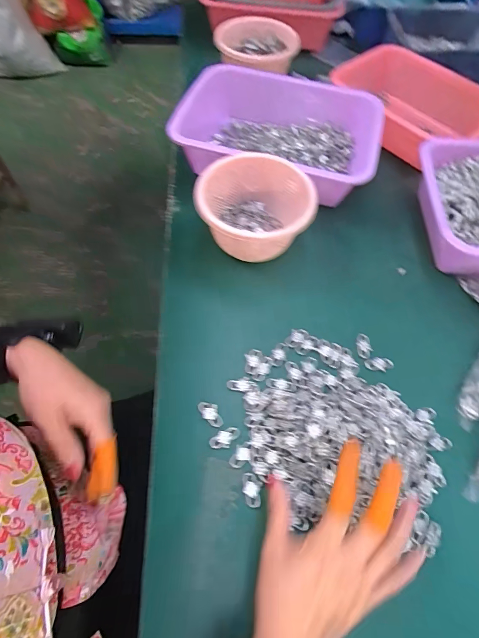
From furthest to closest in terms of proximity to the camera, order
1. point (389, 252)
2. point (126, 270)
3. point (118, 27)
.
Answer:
point (118, 27), point (126, 270), point (389, 252)

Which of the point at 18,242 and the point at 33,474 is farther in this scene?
the point at 18,242

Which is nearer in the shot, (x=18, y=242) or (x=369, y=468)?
(x=369, y=468)

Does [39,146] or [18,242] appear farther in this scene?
[39,146]

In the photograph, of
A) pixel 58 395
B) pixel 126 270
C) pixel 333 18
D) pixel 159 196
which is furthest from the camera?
pixel 159 196

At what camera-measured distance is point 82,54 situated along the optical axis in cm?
174.2

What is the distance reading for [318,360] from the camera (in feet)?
1.348

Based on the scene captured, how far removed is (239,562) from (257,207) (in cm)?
43.8

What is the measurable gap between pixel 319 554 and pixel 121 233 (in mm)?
1408

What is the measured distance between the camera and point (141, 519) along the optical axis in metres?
0.502

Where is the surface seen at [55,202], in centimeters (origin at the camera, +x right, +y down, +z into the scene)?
(-81.9, -51.9, 148.3)

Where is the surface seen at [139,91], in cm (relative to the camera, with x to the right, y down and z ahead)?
(-52.2, -118.5, 173.2)

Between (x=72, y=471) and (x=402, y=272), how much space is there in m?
0.470

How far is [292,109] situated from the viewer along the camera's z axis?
598 mm

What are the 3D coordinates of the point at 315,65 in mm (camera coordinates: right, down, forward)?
(173, -578, 761)

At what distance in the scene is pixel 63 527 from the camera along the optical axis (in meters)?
0.340

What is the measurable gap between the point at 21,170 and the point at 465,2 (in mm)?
1708

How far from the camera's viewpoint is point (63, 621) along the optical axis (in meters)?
0.306

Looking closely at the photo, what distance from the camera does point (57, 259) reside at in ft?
4.398

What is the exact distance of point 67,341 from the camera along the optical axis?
378 mm

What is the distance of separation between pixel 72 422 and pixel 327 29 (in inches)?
35.23

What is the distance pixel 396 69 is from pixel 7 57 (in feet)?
6.604

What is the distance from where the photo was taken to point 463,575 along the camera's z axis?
45.9 centimetres
